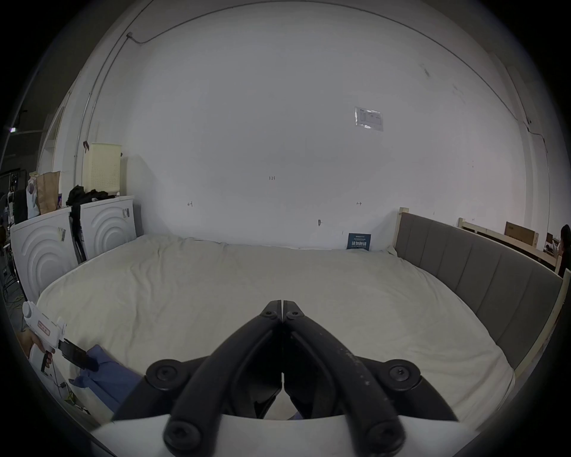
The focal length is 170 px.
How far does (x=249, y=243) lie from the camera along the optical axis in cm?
120.6

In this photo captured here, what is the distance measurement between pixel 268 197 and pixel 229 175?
0.323 m

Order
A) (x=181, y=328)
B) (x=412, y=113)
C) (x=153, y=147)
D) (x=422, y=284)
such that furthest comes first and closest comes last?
(x=153, y=147) → (x=412, y=113) → (x=422, y=284) → (x=181, y=328)

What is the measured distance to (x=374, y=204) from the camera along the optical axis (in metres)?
1.097

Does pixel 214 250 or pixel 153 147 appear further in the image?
pixel 153 147

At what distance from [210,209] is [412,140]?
165.9cm

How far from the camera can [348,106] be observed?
0.949 meters

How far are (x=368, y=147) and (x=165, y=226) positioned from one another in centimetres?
172.6

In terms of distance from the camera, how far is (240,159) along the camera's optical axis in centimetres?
108.1

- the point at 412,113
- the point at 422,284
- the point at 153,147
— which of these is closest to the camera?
the point at 422,284

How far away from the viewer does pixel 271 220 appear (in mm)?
1163

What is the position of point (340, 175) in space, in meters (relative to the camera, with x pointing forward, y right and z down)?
(1.070, 0.370, -0.364)

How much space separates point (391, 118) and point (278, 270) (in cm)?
134.1

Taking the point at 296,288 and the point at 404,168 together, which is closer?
the point at 296,288

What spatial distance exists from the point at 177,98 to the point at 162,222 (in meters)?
1.110

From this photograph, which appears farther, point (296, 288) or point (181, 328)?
point (296, 288)

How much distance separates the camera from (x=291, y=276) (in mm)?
740

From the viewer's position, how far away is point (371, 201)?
1094mm

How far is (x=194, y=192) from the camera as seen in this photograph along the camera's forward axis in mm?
1150

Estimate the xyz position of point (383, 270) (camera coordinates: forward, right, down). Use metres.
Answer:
(0.786, 0.518, 0.219)

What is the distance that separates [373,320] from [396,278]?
365mm

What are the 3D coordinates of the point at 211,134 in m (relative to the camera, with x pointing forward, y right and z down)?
(1.046, -0.548, -0.703)

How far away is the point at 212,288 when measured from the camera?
591mm
